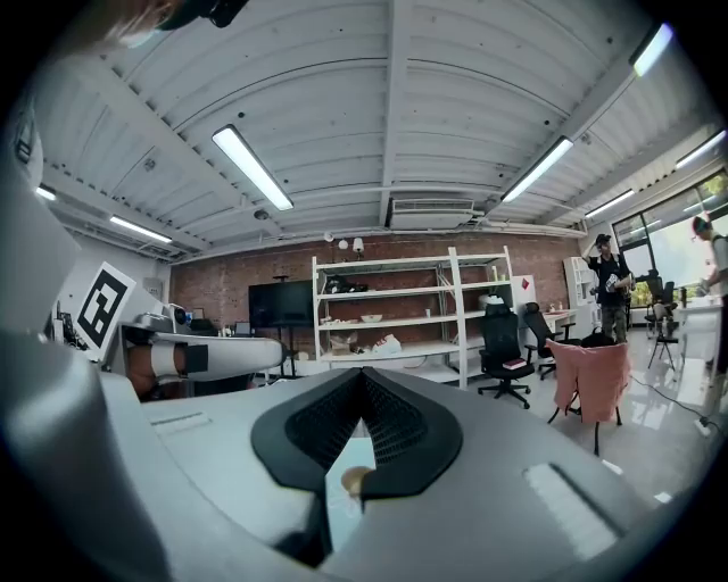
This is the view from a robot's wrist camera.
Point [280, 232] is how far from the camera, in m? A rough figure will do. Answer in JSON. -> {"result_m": 3.4}
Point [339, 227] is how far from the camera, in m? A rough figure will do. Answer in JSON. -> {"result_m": 3.5}
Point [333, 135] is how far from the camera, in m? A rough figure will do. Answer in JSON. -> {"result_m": 1.7}
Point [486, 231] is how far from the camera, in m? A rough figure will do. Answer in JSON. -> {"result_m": 3.0}
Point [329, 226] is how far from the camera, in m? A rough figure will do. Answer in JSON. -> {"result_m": 3.5}
